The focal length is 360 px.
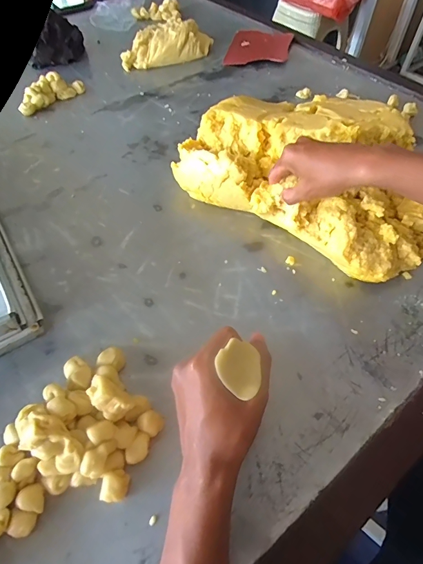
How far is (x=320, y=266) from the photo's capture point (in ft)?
1.483

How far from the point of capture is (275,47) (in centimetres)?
78.2

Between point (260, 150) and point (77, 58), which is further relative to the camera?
point (77, 58)

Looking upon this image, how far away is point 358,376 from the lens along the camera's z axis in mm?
367

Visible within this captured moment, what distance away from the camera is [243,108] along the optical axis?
50.6 centimetres

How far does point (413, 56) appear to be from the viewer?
2.119m

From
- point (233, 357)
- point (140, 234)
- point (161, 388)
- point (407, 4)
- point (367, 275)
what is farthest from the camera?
point (407, 4)

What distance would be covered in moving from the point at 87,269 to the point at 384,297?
1.184ft

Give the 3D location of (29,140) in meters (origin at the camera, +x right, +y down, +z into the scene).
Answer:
(-0.304, -0.237, 0.604)

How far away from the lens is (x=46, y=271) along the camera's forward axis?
17.66 inches

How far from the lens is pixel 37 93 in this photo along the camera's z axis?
0.654 m

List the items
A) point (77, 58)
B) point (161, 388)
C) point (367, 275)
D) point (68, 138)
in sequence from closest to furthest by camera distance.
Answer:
point (161, 388) → point (367, 275) → point (68, 138) → point (77, 58)

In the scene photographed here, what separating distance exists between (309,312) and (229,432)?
0.187 meters

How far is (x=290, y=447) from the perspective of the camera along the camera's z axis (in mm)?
329

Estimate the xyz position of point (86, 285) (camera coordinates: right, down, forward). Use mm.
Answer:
(-151, 4, 435)

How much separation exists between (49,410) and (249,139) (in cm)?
40.2

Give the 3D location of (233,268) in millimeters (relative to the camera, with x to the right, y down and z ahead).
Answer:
(28, -17, 453)

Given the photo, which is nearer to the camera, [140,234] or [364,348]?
[364,348]

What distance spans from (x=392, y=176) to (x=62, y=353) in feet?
1.229

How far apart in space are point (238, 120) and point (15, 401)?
43.2 cm

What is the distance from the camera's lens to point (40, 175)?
0.554 metres

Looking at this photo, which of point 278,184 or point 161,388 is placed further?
point 278,184

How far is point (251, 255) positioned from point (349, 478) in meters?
0.305
